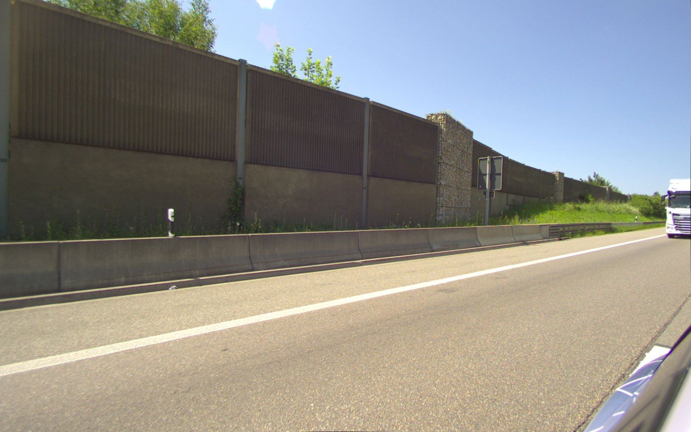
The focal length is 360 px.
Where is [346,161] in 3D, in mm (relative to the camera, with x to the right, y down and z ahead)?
(197, -1741, 12794)

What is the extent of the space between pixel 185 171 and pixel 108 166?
1.71 m

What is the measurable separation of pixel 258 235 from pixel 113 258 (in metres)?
2.97

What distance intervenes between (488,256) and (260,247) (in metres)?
7.79

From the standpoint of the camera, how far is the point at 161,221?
865 cm

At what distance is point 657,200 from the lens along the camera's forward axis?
74203 mm

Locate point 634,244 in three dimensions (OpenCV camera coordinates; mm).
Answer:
(13852, 1510, 16863)

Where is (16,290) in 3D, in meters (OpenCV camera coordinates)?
(-5.14, 1.20, 5.66)

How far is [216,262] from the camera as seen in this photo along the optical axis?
7.79 metres

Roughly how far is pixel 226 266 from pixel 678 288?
9.20 meters

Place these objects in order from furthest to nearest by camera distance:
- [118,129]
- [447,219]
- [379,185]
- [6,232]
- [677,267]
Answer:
[447,219], [379,185], [677,267], [118,129], [6,232]

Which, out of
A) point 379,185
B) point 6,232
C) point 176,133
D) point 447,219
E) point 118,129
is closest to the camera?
point 6,232

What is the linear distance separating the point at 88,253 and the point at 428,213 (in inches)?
518

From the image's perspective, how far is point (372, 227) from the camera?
13007 mm

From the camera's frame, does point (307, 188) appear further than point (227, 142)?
Yes

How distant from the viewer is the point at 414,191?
1555 cm

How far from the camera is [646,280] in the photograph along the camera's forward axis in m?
7.96

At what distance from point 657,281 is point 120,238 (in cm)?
1160

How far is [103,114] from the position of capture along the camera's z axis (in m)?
8.08

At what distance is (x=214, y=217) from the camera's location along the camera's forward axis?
32.1ft

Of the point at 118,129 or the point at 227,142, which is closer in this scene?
the point at 118,129

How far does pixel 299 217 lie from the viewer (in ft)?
38.0

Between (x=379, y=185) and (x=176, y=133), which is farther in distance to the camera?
(x=379, y=185)
